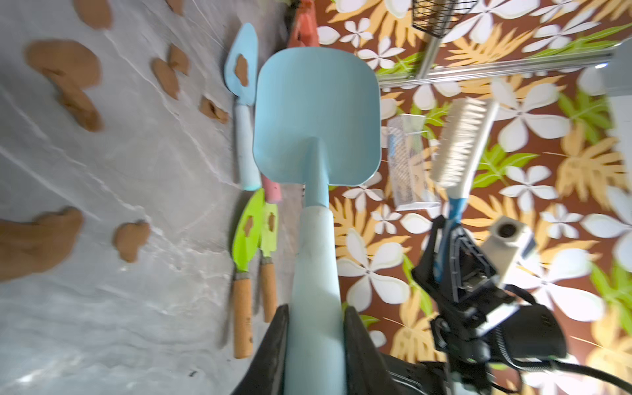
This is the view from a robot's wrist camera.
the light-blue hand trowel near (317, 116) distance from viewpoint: 124 millimetres
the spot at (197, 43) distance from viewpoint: 227 millimetres
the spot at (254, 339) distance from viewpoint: 342 millimetres
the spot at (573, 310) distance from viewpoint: 632 millimetres
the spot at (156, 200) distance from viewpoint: 179 millimetres
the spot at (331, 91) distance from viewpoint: 126 millimetres
